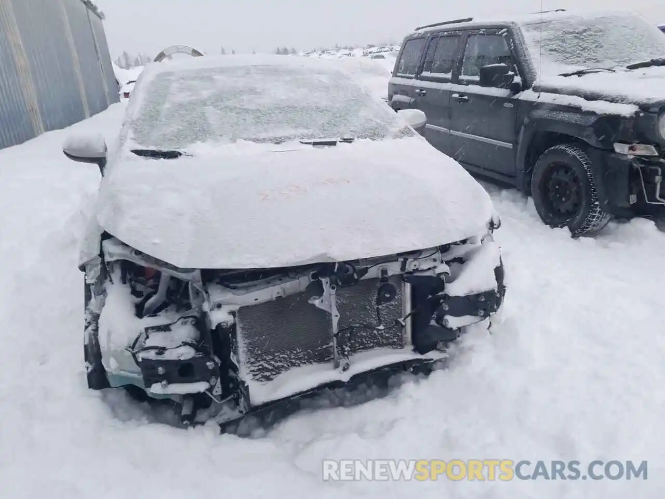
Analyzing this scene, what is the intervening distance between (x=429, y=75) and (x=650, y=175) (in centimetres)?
329

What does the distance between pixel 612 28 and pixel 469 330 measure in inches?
158

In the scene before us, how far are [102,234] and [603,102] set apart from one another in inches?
153

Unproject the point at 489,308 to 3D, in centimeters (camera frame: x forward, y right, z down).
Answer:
(255, 82, 31)

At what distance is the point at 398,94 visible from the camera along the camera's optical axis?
23.3ft

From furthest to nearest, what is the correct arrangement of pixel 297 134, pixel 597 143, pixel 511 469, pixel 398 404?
1. pixel 597 143
2. pixel 297 134
3. pixel 398 404
4. pixel 511 469

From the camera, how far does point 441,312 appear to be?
2494 mm

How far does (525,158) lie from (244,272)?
3681mm

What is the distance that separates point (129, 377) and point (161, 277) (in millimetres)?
482

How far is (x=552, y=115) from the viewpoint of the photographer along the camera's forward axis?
14.6 ft

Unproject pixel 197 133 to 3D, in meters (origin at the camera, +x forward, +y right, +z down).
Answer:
(2.94, -0.81, -0.70)

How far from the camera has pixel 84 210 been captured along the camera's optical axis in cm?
499

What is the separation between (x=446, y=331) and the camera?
2.53 metres

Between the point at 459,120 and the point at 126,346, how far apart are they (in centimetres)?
476

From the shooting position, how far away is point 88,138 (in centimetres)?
311

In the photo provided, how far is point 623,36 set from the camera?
4.98 metres

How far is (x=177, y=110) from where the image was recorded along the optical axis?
3148 millimetres

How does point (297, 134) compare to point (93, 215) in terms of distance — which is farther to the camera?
point (297, 134)

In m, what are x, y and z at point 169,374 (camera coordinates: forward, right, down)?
(2.16, -0.72, 0.55)

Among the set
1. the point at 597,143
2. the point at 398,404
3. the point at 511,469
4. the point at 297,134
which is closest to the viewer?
the point at 511,469

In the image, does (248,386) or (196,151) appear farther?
(196,151)

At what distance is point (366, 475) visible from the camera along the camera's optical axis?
84.8 inches

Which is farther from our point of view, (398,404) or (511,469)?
(398,404)
